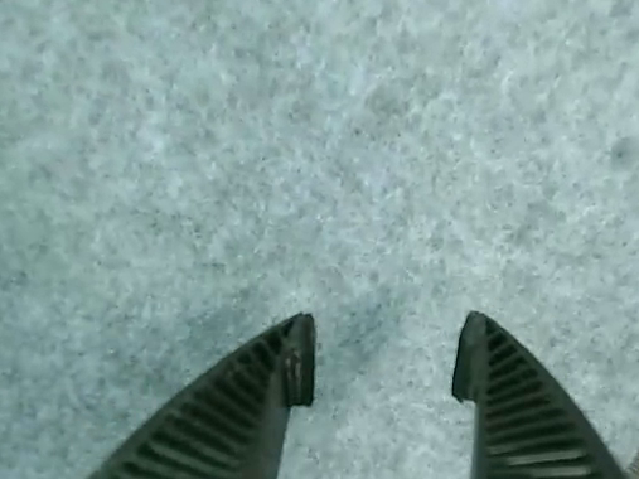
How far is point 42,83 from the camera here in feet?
0.450

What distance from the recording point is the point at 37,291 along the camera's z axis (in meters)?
0.145

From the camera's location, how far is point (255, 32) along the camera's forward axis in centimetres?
13.5

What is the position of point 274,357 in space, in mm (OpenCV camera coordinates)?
(-9, 23, 112)

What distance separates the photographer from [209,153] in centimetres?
14.0

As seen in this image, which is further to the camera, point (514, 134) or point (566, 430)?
point (514, 134)

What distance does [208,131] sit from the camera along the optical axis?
139mm

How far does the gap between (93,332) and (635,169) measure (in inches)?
5.61

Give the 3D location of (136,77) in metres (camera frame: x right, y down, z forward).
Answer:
(-0.043, -0.038, 0.137)

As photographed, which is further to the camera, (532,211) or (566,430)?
(532,211)

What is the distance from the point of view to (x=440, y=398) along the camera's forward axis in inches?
5.89

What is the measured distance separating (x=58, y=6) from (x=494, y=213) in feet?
0.375

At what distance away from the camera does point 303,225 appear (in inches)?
5.59

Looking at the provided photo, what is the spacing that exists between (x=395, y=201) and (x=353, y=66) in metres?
0.034

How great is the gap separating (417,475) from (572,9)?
12.5 cm

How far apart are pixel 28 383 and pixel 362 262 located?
0.089 meters

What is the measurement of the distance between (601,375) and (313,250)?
3.31 inches

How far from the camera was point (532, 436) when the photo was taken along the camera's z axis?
0.274 feet

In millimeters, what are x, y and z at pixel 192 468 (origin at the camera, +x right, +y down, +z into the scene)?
(-19, 34, 86)

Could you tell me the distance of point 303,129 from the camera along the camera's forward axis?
139 millimetres

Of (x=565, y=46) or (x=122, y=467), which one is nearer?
(x=122, y=467)
